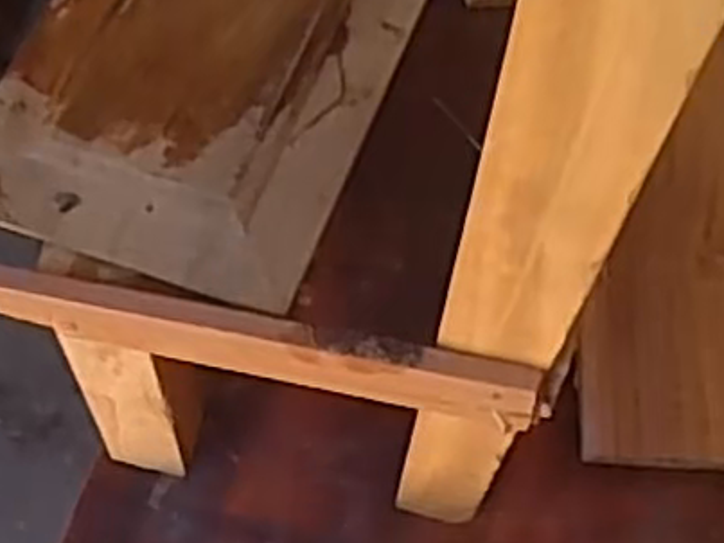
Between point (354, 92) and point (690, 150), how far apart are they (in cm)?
28.9

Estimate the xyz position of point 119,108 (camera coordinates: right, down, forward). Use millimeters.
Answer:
(-97, -64, 477)

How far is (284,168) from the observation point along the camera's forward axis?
469 millimetres

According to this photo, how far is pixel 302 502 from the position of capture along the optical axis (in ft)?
2.077

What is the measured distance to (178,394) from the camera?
0.654 metres

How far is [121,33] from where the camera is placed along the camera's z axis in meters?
0.494

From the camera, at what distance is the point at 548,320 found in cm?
38.2

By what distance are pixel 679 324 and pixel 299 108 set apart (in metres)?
0.276

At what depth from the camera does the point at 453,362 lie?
42.4 cm

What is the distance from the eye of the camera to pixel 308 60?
0.492m

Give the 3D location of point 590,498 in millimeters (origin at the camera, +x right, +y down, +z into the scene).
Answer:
(119, 120, 638)

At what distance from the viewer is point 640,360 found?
0.644m

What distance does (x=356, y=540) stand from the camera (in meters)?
0.623

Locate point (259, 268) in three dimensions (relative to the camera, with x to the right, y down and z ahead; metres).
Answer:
(-0.039, -0.001, 0.446)
